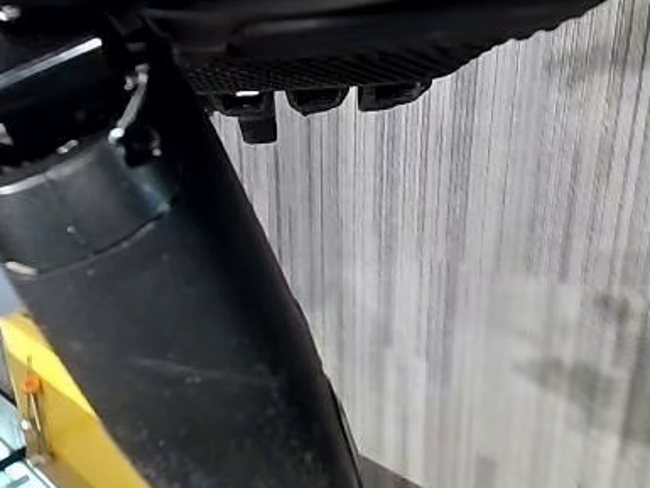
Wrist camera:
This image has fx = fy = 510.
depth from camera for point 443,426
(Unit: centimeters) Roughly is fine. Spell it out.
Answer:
eighty-two centimetres
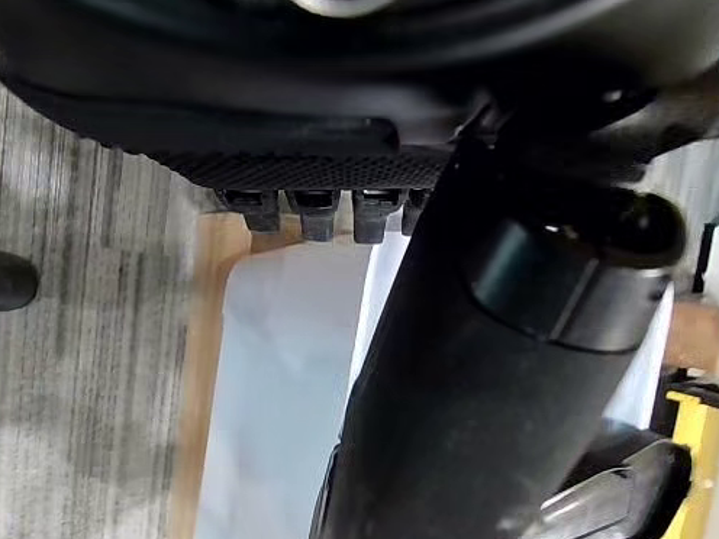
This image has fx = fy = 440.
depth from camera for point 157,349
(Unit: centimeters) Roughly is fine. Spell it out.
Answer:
sixty-two centimetres
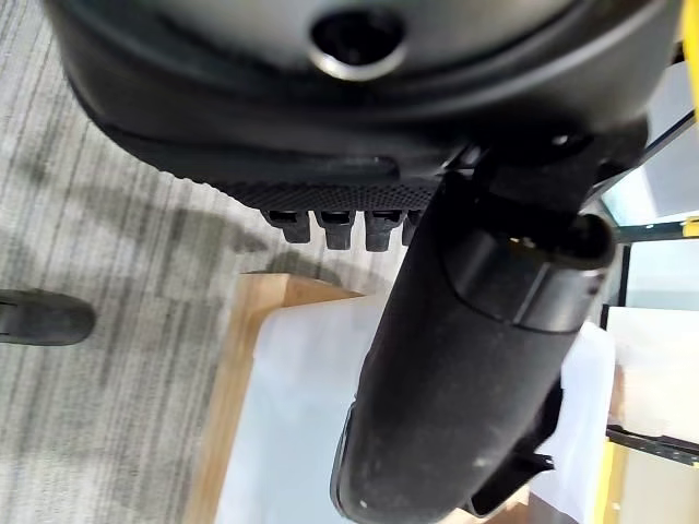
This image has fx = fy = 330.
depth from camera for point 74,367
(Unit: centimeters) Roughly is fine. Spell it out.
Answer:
forty-six centimetres
